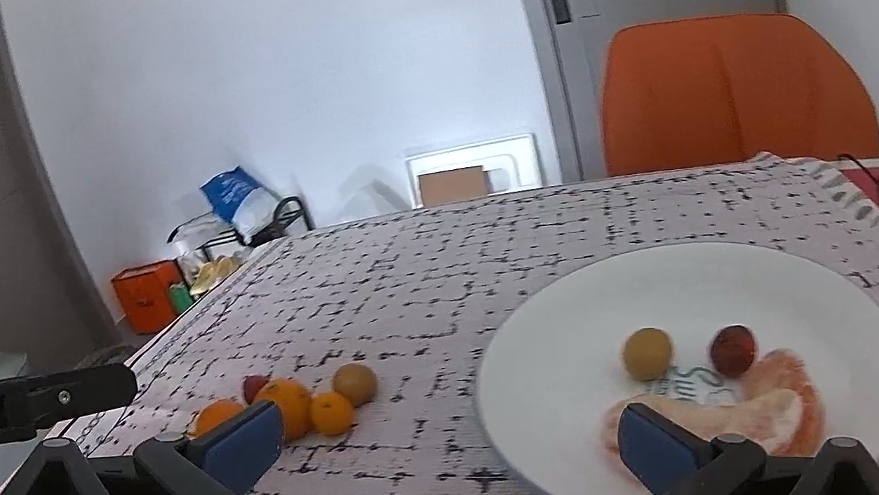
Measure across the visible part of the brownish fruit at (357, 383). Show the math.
Real span ≈ 2.7 cm
Opposite edges: (338, 368), (373, 396)
Apparent span = √((373 - 338)² + (396 - 368)²) = 45 px
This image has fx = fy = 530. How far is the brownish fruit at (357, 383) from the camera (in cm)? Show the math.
Distance = focal length · real span / apparent span = 530 · 2.7 / 45 = 31.8 cm
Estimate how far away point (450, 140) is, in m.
1.797
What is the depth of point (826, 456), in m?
0.070
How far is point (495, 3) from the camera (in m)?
1.529
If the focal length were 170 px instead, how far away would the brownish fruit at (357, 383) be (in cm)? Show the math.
Distance = focal length · real span / apparent span = 170 · 2.7 / 45 = 10.2 cm
